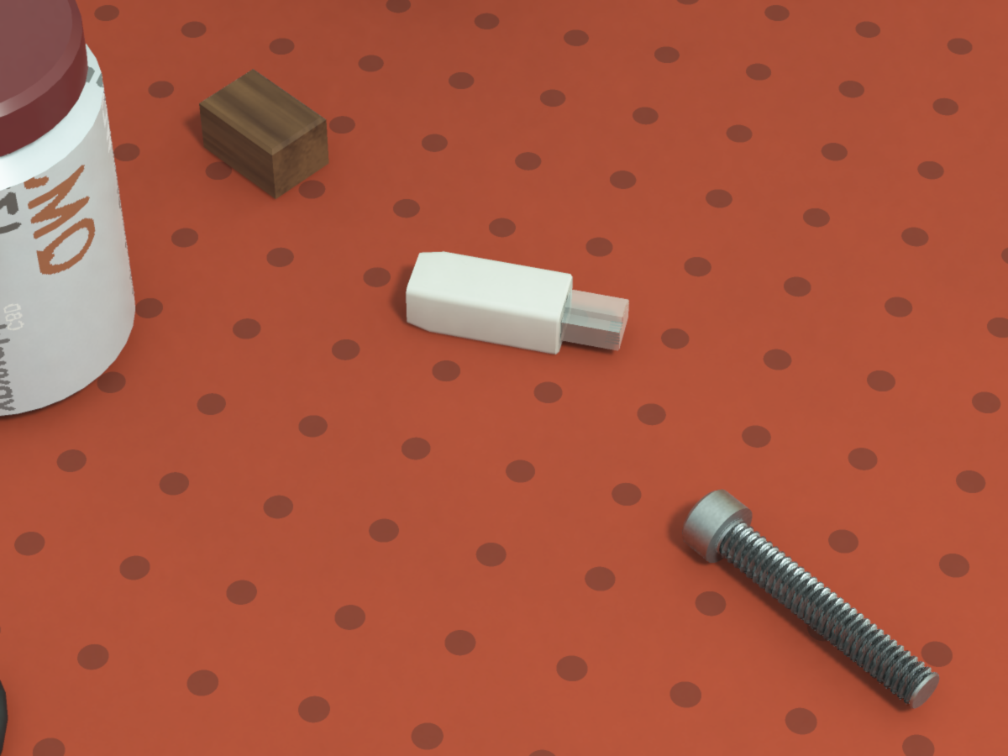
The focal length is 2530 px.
The Euclidean distance from the plug seen at (510, 304) to the block seen at (264, 133) measures 0.09 metres.
Relative to the camera, the plug seen at (510, 304) sits at a depth of 0.62 metres.
Judging by eye, the block seen at (264, 133) is 0.66 metres from the camera.
